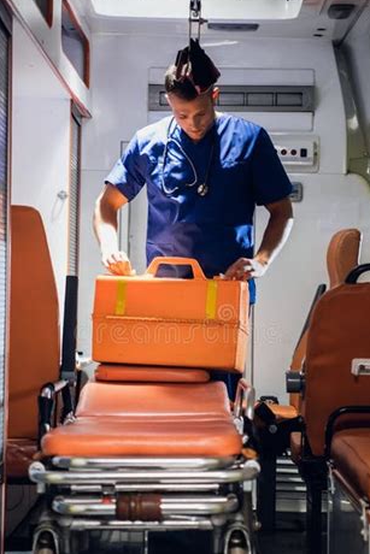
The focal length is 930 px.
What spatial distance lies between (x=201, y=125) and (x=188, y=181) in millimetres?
290

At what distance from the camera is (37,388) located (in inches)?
183

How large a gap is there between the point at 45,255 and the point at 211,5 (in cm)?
246

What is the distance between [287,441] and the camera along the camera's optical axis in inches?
182

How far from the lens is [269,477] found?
4965 millimetres

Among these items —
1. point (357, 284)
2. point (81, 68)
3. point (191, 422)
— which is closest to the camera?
point (191, 422)

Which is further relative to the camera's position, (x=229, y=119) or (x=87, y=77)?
(x=87, y=77)

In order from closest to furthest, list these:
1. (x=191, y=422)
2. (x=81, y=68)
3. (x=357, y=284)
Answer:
(x=191, y=422) → (x=357, y=284) → (x=81, y=68)

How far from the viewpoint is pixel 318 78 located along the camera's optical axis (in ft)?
23.0

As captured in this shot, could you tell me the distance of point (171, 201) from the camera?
478 centimetres

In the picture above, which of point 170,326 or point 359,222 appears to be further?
point 359,222

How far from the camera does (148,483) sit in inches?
126

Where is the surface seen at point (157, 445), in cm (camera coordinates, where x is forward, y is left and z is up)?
(318, 10, -58)

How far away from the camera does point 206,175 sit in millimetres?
4712

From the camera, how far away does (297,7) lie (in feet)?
20.2

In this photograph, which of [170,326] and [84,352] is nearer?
[170,326]

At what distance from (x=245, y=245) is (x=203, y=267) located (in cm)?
25

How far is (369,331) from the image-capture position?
13.8 ft

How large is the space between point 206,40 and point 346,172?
4.70 ft

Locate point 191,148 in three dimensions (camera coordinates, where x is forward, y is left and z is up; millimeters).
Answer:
(4750, -31, 651)

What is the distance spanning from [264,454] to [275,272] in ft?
7.90

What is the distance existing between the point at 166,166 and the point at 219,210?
363mm

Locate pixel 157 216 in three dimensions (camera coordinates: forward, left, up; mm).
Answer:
(4865, 145, 317)
